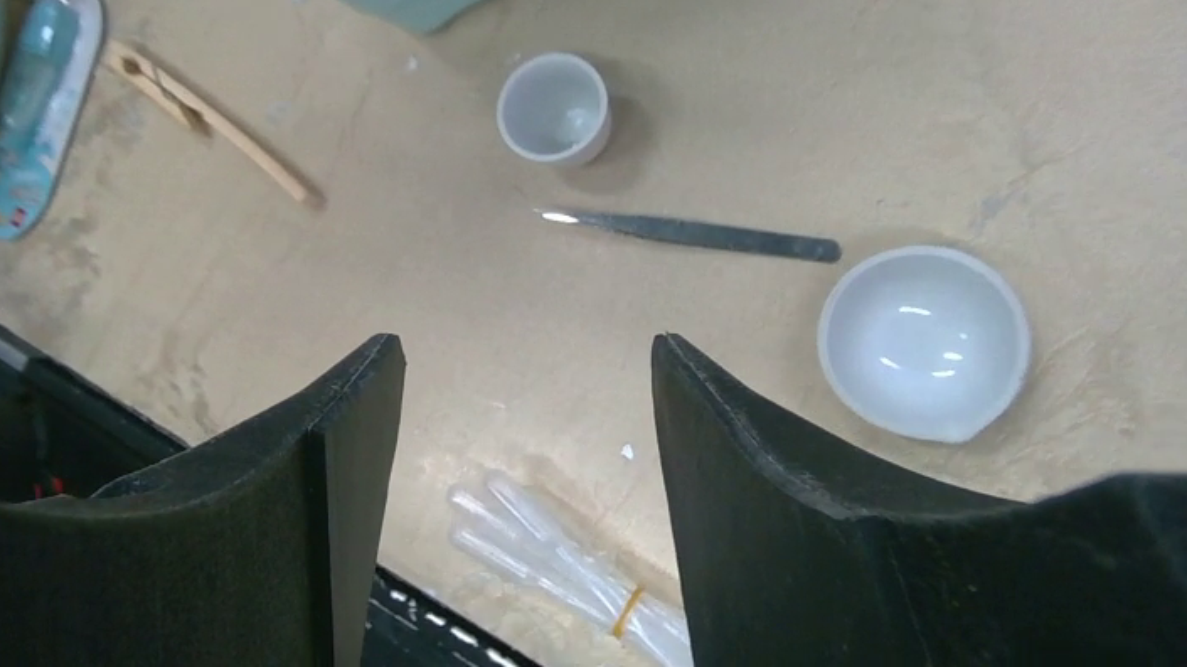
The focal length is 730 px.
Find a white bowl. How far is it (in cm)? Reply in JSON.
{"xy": [921, 341], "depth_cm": 25.4}
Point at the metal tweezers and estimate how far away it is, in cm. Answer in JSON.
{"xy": [691, 233], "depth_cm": 30.0}
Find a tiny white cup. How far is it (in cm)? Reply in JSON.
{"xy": [554, 108], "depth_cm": 30.8}
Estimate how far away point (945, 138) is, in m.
0.272
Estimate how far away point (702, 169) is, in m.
0.304
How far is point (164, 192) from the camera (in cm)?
41.3
